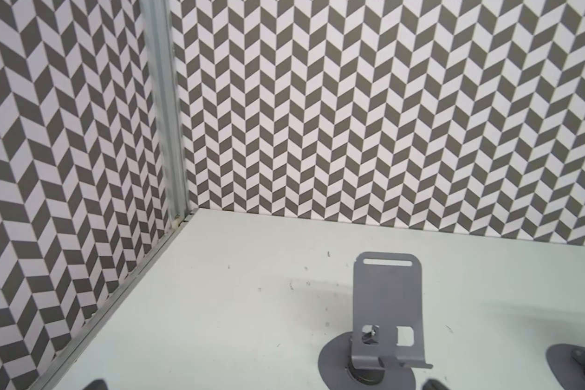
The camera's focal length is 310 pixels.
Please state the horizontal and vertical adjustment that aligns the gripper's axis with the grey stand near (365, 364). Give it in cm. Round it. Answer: 9 centimeters to the right, 13 centimeters down.
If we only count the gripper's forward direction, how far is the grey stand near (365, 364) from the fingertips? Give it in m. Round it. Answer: 0.11 meters.
